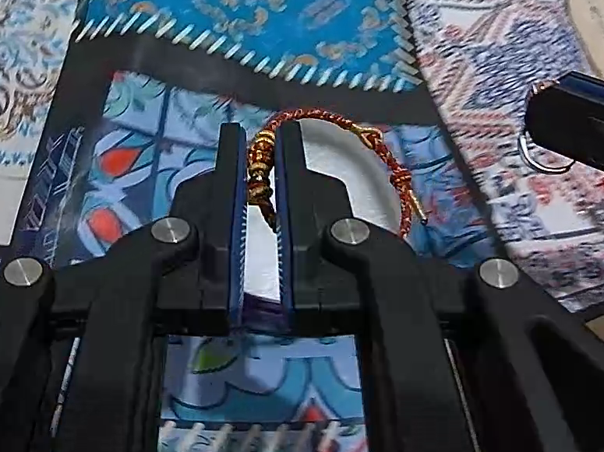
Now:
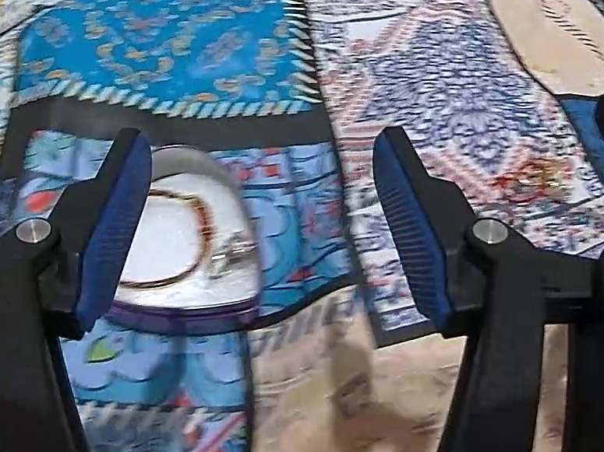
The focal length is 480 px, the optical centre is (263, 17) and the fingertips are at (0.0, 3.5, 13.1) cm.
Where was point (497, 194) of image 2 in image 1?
[601, 195]
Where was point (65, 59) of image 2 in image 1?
out of view
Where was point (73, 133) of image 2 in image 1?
[163, 80]
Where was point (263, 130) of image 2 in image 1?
[370, 105]
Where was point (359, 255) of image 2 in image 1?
[505, 245]
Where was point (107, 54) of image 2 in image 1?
out of view
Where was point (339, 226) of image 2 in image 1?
[477, 214]
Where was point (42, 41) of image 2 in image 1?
out of view
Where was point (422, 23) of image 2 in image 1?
[517, 20]
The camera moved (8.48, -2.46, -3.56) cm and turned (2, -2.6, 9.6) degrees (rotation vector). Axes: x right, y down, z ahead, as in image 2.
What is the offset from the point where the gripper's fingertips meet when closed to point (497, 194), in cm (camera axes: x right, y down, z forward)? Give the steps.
Same point in image 1: (601, 195)
Lens distortion: too large to triangulate
Estimated depth ≈ 22.8 cm
Right of the camera ≈ 12.9 cm
Down from the camera ≈ 9.8 cm
Offset = (right, down, depth) - fingertips = (12.9, 9.8, 22.8) - (0.0, 3.5, 13.1) = (12.9, 6.3, 9.7) cm
If I closed now, would that point be between the fingertips? no
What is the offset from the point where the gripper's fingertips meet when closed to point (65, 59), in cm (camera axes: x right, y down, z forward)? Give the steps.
Same point in image 1: out of view, so can't triangulate
Estimated depth ≈ 31.2 cm
Right of the camera ≈ -13.7 cm
Down from the camera ≈ 2.9 cm
Offset = (right, down, depth) - fingertips = (-13.7, 2.9, 31.2) - (0.0, 3.5, 13.1) = (-13.7, -0.6, 18.1) cm
If I closed now, would that point be between the fingertips? no
